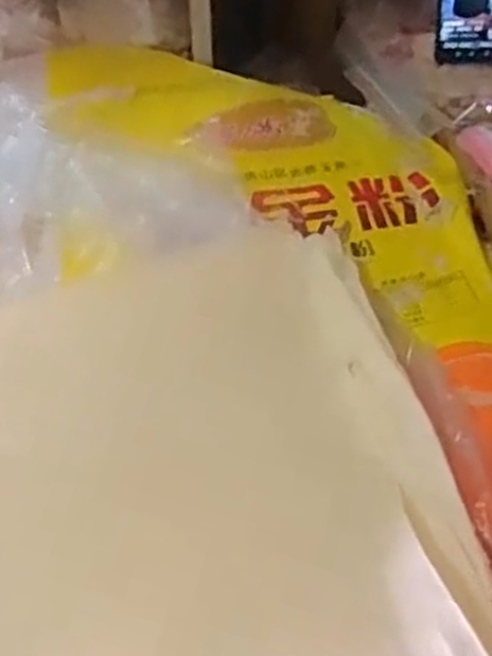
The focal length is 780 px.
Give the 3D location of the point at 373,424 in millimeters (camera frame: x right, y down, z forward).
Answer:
(91, 69, 555)

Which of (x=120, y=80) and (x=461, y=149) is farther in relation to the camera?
(x=120, y=80)

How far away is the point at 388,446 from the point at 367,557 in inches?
3.22

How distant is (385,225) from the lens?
75.6cm

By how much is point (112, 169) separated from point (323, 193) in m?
0.207

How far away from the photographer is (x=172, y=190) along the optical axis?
2.377ft

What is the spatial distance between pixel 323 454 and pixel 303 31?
66.7cm

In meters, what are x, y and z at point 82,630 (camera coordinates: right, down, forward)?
(-0.106, 0.195, 0.501)

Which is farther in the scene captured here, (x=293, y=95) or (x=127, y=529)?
(x=293, y=95)

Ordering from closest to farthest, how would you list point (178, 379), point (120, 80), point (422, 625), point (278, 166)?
point (422, 625), point (178, 379), point (278, 166), point (120, 80)

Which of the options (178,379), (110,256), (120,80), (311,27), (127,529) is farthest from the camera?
(311,27)

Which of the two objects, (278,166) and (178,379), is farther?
(278,166)

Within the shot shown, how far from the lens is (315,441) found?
560 millimetres

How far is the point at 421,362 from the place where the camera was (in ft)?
2.002

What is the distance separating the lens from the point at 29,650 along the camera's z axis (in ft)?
1.612

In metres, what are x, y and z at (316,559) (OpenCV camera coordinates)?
(0.046, 0.150, 0.505)

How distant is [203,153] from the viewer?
2.569 feet

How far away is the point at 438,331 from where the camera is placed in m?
0.665

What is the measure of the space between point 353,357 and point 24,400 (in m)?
0.258

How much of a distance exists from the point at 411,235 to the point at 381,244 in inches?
1.27

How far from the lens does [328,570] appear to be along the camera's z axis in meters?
0.498

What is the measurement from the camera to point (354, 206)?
768mm

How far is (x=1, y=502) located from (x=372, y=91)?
22.78 inches
